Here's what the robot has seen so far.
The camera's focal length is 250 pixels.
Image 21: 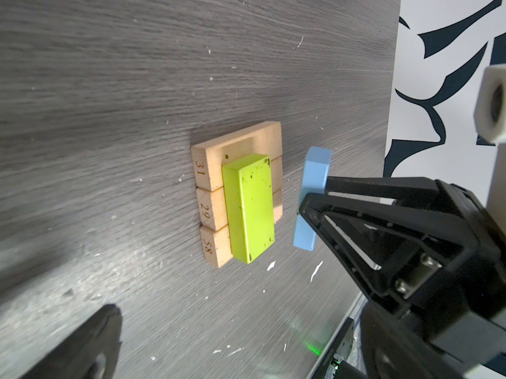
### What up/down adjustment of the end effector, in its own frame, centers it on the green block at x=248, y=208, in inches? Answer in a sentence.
Aligning the fingers with the green block at x=248, y=208, as seen in the wrist camera, takes a vertical move of 0.1 in up.

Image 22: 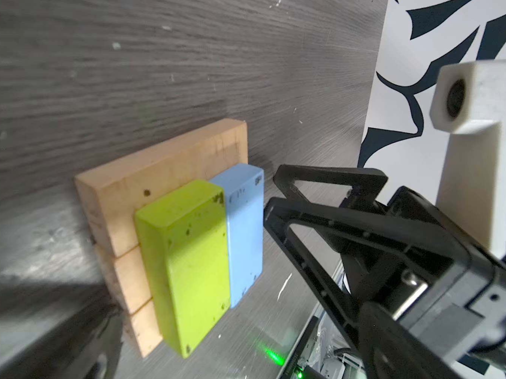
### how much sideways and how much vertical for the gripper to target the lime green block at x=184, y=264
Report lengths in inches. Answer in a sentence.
The sideways and vertical offset from the gripper's axis to the lime green block at x=184, y=264 is 0.7 in to the left and 0.9 in up.

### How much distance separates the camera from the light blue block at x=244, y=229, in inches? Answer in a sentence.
The light blue block at x=244, y=229 is at a depth of 4.5 in.

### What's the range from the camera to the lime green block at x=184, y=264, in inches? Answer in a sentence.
Looking through the camera, the lime green block at x=184, y=264 is about 3.4 in away.

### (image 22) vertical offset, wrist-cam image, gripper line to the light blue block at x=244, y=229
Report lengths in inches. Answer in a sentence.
Seen from the wrist camera, the light blue block at x=244, y=229 sits off the gripper axis vertically, at 0.6 in up.

